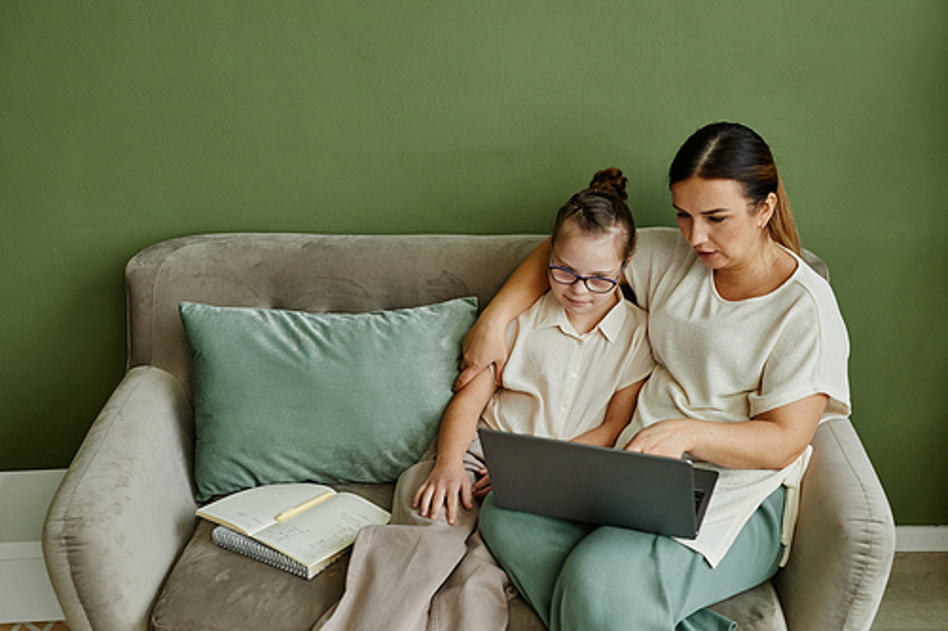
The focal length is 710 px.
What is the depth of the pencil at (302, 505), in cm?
148.6
